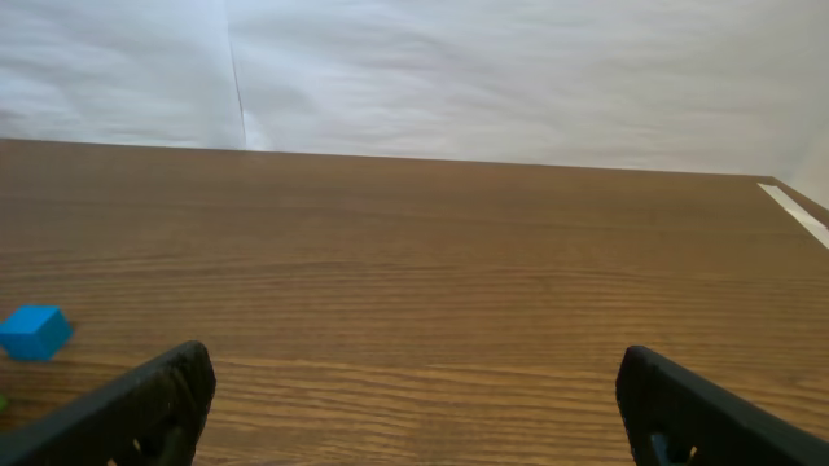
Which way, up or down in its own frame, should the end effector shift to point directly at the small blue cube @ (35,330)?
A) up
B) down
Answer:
B)
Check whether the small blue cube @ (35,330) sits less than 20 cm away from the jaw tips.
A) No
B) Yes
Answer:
A)
